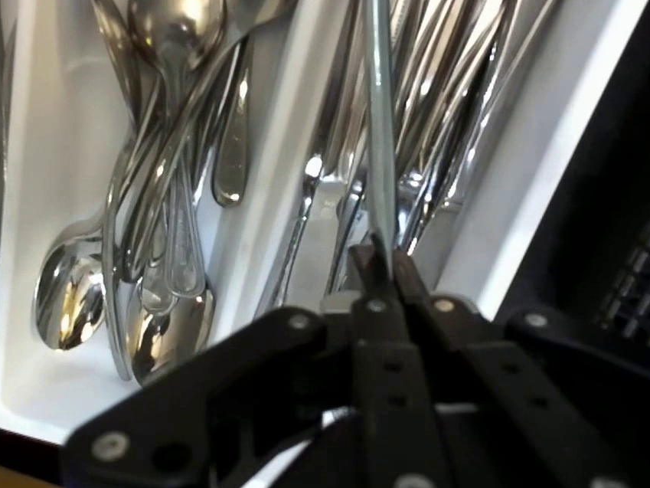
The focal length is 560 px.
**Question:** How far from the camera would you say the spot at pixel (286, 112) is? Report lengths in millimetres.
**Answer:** 193

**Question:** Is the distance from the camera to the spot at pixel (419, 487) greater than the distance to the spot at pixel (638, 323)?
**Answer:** No

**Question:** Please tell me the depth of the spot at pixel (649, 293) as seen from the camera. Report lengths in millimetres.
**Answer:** 226

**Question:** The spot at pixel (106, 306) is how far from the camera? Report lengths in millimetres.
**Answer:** 258

